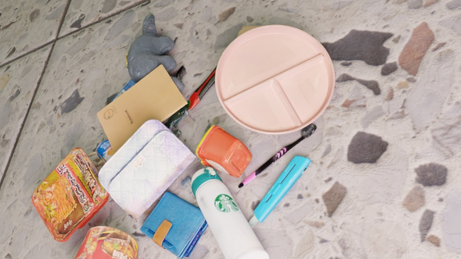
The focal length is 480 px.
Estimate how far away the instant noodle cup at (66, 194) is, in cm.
114.5
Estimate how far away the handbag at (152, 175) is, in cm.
103.1
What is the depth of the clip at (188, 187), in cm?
100.1
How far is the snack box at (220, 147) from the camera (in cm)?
95.0
